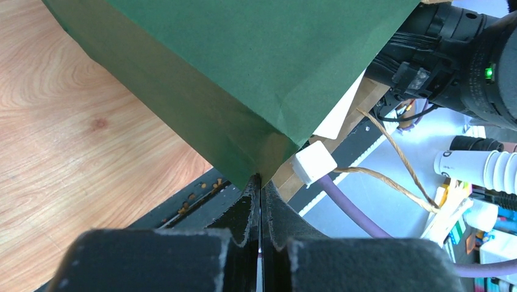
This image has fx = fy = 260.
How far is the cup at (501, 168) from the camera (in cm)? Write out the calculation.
Actual size ≈ 8.6 cm
Edge pixels: (497, 191), (504, 151)
Size in the image = √((504 - 497)² + (191 - 151)²) = 41 px
Depth = focal length · actual size / size in the image = 260 · 8.6 / 41 = 54.5 cm
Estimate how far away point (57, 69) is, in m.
0.257
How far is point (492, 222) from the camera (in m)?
0.732
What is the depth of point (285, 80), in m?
0.102
